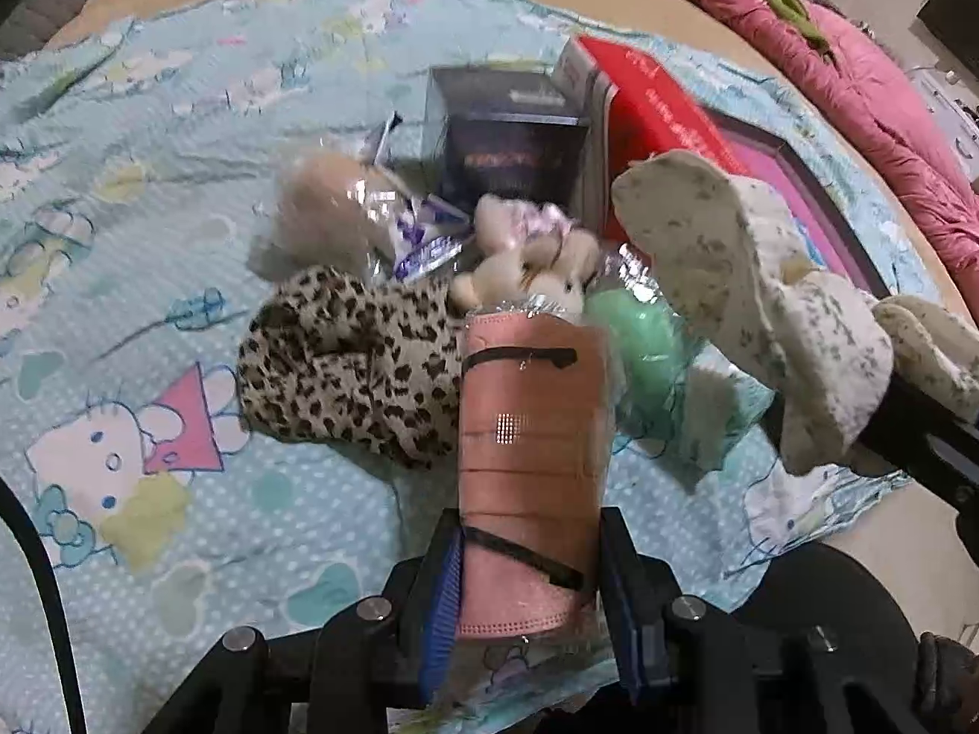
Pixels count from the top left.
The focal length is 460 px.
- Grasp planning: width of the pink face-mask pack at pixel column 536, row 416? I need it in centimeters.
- Probably around 3.7 centimeters.
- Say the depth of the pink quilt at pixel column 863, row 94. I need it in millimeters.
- 631 millimeters or so.
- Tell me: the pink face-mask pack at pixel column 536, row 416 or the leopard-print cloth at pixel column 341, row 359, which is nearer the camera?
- The pink face-mask pack, I think.
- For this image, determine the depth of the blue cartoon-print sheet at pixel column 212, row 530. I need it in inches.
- That's 5.3 inches.
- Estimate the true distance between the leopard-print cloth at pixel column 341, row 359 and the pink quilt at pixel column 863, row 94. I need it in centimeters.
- 114.2 centimeters or so.
